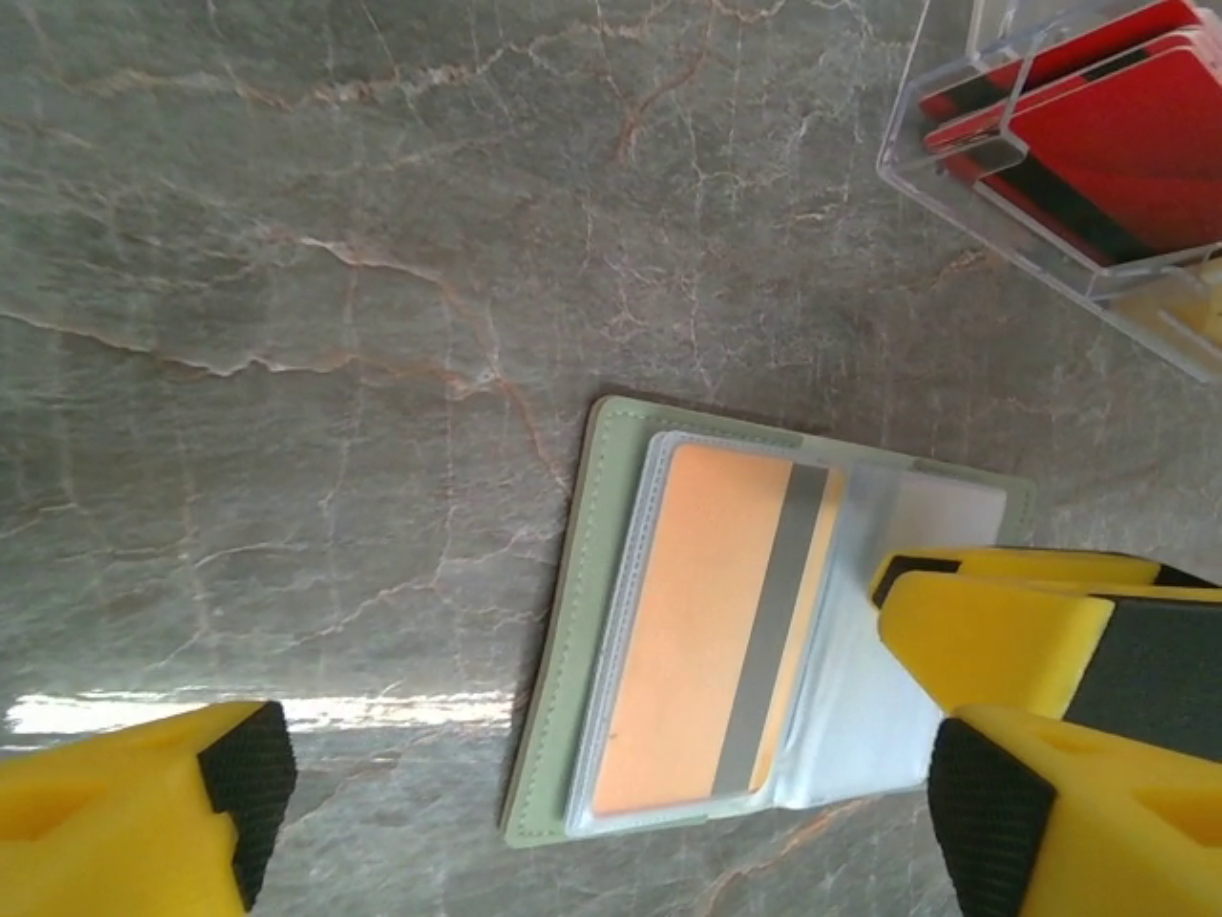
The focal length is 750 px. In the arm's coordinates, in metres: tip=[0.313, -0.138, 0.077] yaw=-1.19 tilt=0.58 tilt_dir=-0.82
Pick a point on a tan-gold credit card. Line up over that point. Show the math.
Tan-gold credit card: pixel (732, 568)
Going straight down, the gripper lands at: (439, 568)
Error right in the picture ~ 0.066 m
Error up in the picture ~ -0.012 m
Picture right, in the arm's axes = (cos(yaw), sin(yaw)) = (cos(-1.19), sin(-1.19)) = (0.372, -0.928)
Picture up, in the arm's axes = (-sin(yaw), cos(yaw)) = (0.928, 0.372)
Move = error right * picture right + error up * picture up = 0.066 * (0.372, -0.928) + (-0.012) * (0.928, 0.372) = (0.013, -0.066) m
New position = tip + move = (0.313, -0.138) + (0.013, -0.066) = (0.326, -0.204) m
Distance to move = sqrt(0.013**2 + (-0.066)**2) = 0.067 m
Lined up before moving (within 0.02 m)? 0.067 >= 0.02, so no
